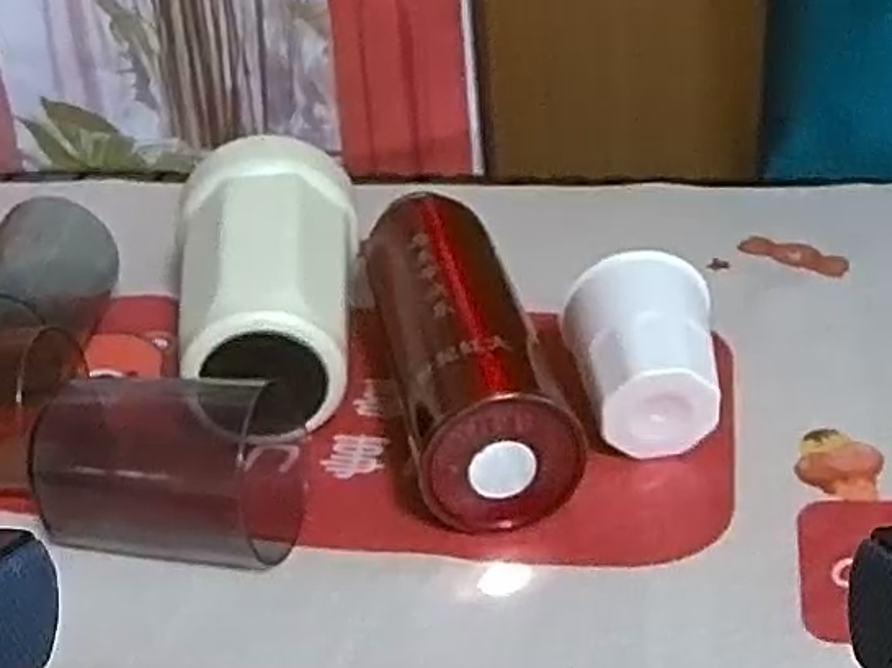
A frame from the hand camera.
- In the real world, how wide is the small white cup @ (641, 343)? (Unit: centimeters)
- Somewhere near 5 centimeters.
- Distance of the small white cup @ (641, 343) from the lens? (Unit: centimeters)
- Estimated at 47 centimeters.
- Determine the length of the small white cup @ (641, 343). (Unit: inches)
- About 3 inches, I think.
